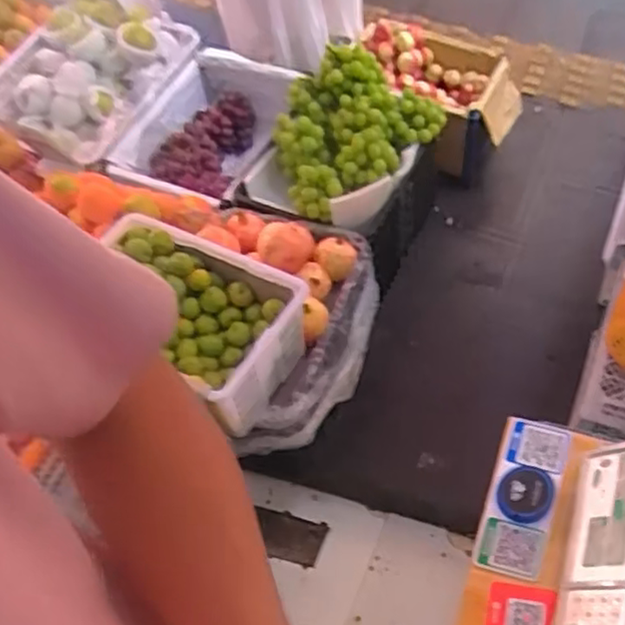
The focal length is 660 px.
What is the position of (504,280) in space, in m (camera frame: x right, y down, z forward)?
(0.545, -0.085, 1.879)

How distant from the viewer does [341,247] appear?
1.537 metres

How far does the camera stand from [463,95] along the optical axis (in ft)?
6.798

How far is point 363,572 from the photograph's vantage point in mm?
1447

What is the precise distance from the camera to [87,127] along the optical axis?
208.7 centimetres

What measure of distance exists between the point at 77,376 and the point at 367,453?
1286 millimetres

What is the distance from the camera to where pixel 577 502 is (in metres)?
0.773

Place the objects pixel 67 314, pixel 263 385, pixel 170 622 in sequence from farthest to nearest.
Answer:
pixel 263 385
pixel 170 622
pixel 67 314

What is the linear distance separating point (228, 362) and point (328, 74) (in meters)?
0.806

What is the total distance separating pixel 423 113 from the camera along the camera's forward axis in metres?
1.705

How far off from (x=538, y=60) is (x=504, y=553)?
192.1cm

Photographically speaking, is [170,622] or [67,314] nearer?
[67,314]

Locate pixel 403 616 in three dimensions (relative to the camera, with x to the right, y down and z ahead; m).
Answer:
(0.194, 0.672, 1.364)

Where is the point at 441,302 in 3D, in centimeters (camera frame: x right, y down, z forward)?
(36.2, -1.9, 184.9)

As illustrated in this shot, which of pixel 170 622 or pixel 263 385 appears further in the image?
pixel 263 385

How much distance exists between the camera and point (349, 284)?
1.515 metres

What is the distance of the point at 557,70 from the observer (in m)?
2.286

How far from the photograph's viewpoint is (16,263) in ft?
0.952

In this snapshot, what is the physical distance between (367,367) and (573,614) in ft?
3.525

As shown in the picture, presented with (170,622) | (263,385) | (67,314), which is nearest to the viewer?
(67,314)

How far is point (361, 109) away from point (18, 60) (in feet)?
3.138

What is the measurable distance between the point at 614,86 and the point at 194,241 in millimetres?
1596
